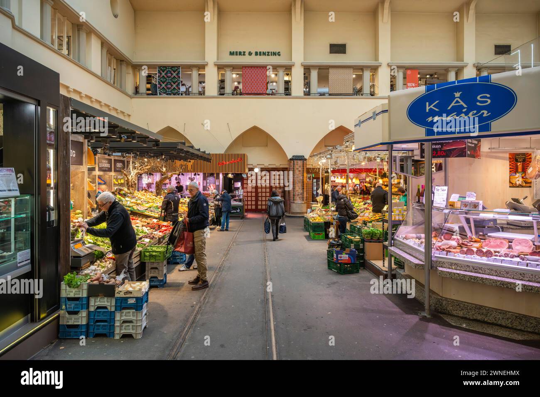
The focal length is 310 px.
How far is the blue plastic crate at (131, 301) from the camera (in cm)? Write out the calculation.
Opposite edges: (115, 301), (148, 301)
Physical size ≈ 38.7 cm
Apparent size = 148 - 115 = 33 px
Depth = focal length · physical size / apparent size = 310 · 38.7 / 33 = 363.5 cm
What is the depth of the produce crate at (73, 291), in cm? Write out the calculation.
Opposite edges: (60, 289), (87, 290)
Physical size ≈ 31.4 cm
Apparent size = √((87 - 60)² + (290 - 289)²) = 27 px
Depth = focal length · physical size / apparent size = 310 · 31.4 / 27 = 360.5 cm
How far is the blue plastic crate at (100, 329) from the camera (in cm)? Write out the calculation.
Opposite edges: (87, 330), (114, 330)
Physical size ≈ 31.0 cm
Apparent size = 114 - 87 = 27 px
Depth = focal length · physical size / apparent size = 310 · 31.0 / 27 = 355.9 cm
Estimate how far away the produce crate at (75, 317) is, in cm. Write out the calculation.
Opposite edges: (59, 317), (87, 317)
Physical size ≈ 33.0 cm
Apparent size = 87 - 59 = 28 px
Depth = focal length · physical size / apparent size = 310 · 33.0 / 28 = 365.4 cm
